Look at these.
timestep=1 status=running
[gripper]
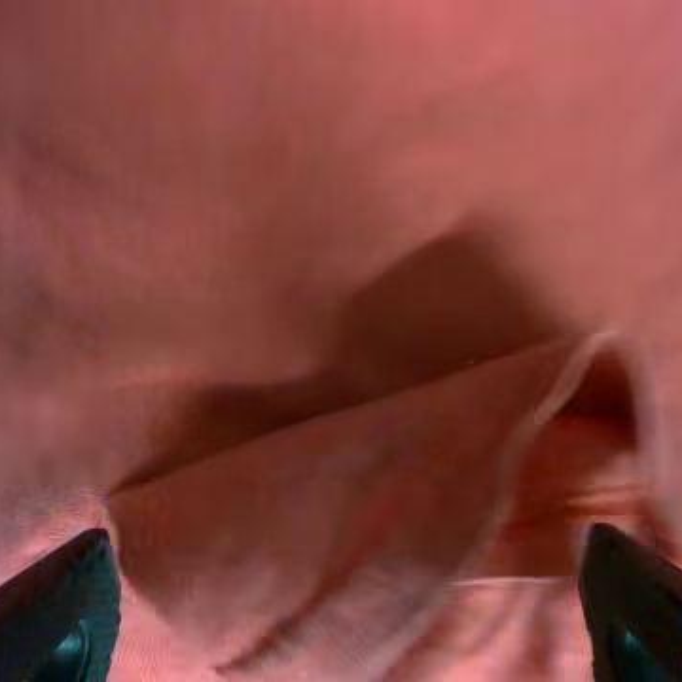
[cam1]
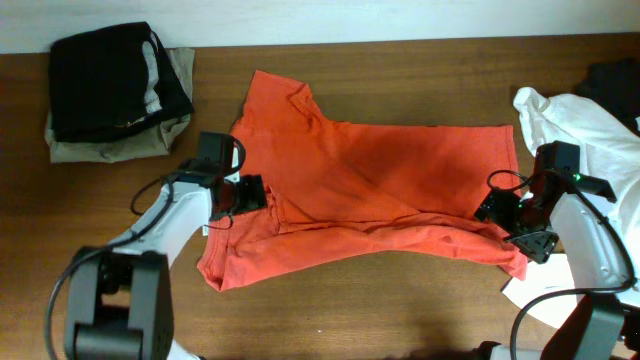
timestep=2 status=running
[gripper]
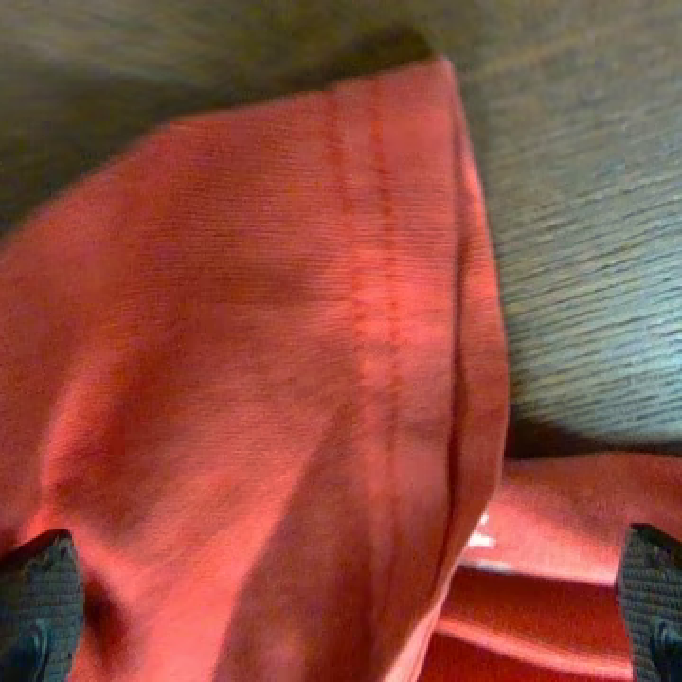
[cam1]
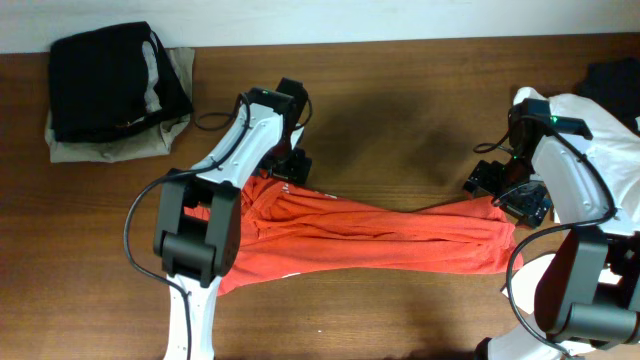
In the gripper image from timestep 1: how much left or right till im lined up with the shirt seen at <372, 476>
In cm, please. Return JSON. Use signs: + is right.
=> {"right_cm": 0.4}
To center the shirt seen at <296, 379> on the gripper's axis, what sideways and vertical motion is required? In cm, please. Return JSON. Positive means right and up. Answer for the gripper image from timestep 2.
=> {"right_cm": -0.9, "up_cm": 2.2}
